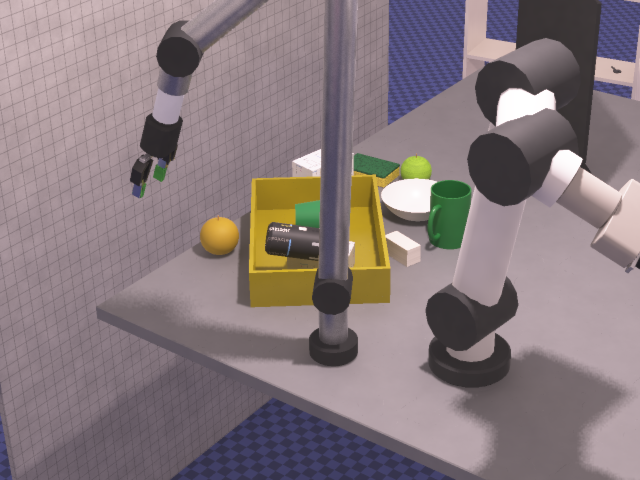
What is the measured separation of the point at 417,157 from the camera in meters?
2.713

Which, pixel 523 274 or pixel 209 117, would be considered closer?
pixel 523 274

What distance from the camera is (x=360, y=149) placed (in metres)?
2.896

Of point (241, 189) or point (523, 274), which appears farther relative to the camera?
point (241, 189)

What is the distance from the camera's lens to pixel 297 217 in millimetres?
2492

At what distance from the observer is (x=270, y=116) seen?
316.3 centimetres

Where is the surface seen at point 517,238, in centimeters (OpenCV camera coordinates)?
(40.0, -0.3, 252.7)

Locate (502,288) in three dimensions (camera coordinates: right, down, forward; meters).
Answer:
(0.301, 0.080, 2.055)

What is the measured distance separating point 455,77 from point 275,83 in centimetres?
256.8

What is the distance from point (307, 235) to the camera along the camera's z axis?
2321 mm

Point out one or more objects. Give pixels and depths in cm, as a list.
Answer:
- block (403,249): 242.7 cm
- sponge (376,168): 274.7 cm

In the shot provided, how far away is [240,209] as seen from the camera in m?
3.174

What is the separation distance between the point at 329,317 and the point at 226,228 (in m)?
0.416

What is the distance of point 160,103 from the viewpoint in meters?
1.932

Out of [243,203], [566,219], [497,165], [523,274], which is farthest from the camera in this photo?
[243,203]

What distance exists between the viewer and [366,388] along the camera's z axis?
2099 millimetres

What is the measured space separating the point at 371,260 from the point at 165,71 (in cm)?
73.3

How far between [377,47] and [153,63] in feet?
2.989
